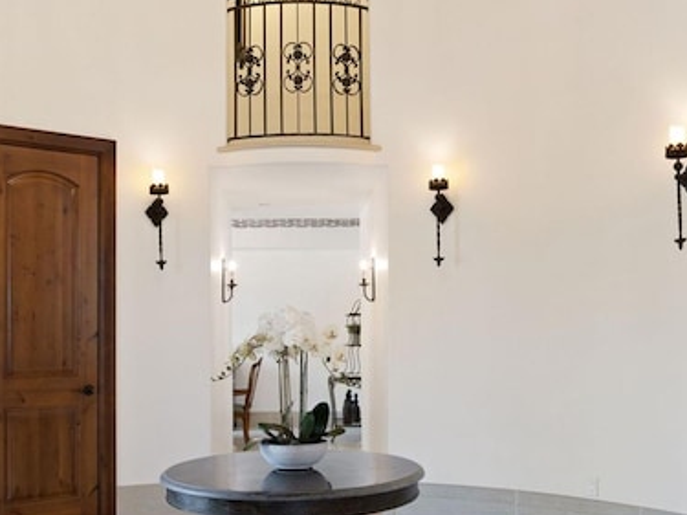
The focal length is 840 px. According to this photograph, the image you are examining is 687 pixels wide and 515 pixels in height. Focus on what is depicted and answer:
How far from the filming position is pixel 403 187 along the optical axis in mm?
6001

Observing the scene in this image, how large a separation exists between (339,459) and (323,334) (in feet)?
1.79

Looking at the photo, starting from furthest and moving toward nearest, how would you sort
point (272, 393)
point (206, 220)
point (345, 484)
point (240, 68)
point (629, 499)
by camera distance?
point (272, 393) → point (240, 68) → point (206, 220) → point (629, 499) → point (345, 484)

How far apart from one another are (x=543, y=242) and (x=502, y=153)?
2.20 ft

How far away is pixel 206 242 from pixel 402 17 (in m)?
2.12

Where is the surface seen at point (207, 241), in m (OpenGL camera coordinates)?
(-0.97, 0.12, -5.92)

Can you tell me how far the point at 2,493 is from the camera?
5.08 meters

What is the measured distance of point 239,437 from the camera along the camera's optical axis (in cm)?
1014

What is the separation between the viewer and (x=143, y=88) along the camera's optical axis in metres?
5.80

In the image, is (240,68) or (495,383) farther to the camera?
(240,68)

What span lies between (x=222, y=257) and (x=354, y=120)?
7.79 ft

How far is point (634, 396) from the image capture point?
5.04 metres

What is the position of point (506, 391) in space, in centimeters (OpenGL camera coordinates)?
(107, -89, -557)

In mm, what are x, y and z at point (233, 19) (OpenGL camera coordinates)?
(-894, 1916, -6816)

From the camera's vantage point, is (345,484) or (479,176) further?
(479,176)

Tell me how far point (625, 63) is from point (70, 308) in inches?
150

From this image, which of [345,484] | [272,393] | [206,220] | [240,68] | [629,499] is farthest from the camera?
[272,393]

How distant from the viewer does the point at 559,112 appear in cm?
550

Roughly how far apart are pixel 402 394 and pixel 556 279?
1.32 m

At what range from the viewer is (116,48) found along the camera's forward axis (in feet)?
18.7

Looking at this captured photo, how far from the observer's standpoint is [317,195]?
665 centimetres

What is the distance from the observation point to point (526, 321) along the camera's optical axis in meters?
5.53

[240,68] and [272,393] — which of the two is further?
[272,393]
